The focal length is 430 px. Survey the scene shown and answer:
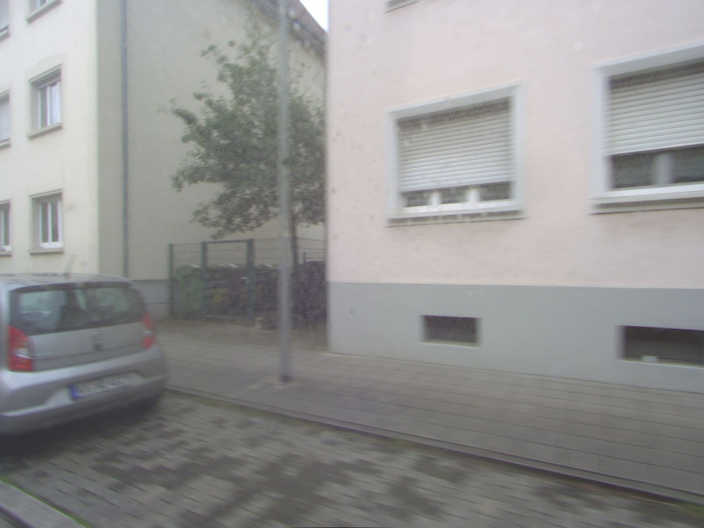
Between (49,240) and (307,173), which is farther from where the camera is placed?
(49,240)

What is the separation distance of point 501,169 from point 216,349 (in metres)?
5.27

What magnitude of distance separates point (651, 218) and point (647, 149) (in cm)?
80

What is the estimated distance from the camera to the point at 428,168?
6367 millimetres

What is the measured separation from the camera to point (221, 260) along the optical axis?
13.3 metres

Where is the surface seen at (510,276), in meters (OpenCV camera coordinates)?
(2.03, 0.15, 5.64)

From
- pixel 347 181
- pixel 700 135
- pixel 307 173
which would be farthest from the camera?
pixel 307 173

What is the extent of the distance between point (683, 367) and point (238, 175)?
8254mm

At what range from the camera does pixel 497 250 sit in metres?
5.71

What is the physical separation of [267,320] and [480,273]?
22.0 ft

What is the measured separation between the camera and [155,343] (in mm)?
4368

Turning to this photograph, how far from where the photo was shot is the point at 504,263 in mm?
5682

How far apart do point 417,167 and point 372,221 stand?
101 centimetres

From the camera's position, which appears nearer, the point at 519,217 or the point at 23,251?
the point at 519,217

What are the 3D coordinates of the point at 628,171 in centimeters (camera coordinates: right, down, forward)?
(325, -105, 522)

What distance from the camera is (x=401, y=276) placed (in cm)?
638

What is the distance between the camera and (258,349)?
732cm

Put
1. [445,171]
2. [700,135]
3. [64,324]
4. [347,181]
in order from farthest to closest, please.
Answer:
[347,181]
[445,171]
[700,135]
[64,324]

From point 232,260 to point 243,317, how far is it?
2.44 metres

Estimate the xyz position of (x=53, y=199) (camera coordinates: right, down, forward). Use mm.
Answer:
(-8128, -1682, 11521)

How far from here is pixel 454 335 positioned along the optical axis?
6.12m

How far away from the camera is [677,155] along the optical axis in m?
5.03
